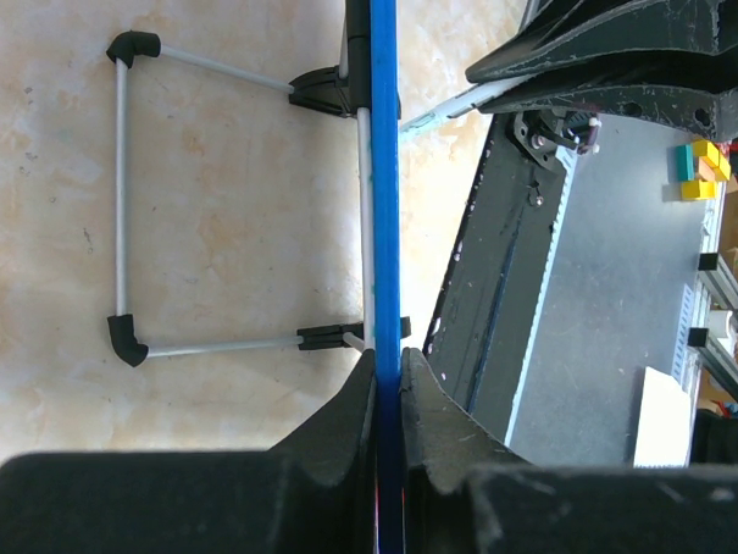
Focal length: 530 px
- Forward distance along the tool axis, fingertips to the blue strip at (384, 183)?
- 1.1 cm
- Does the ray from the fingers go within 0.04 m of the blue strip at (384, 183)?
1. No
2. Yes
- 1. No
